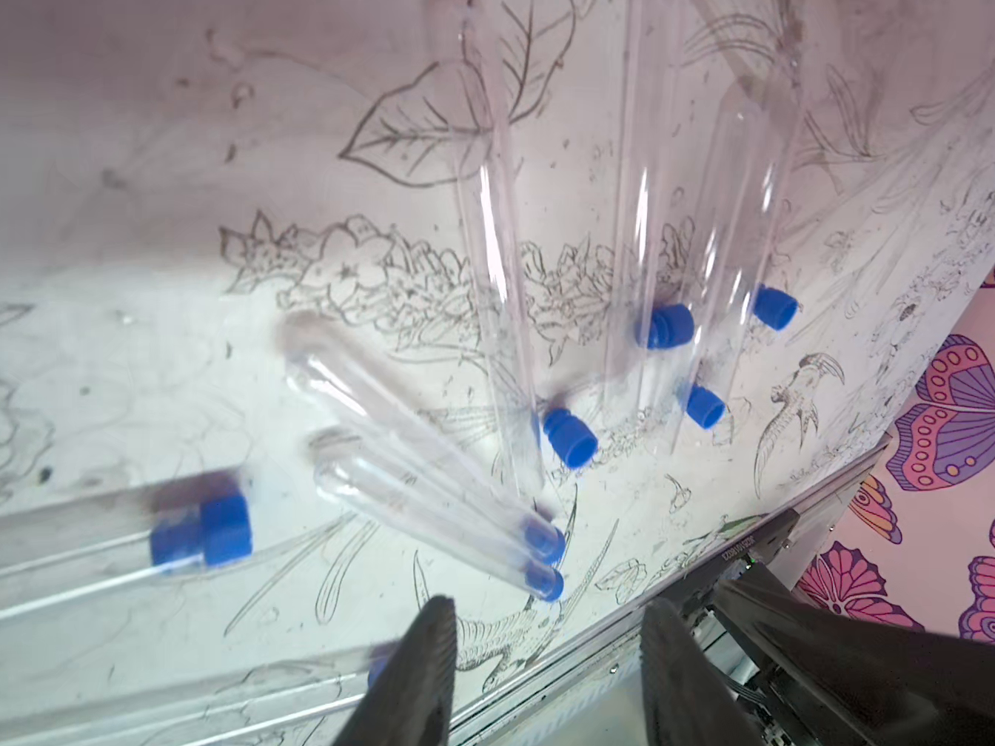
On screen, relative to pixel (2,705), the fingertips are higher.
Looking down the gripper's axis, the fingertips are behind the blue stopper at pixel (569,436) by 89 mm.
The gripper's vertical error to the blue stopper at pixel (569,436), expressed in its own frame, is 24 mm down.
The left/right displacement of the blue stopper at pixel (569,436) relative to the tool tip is 6 mm right.
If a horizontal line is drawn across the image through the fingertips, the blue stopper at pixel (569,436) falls above it.
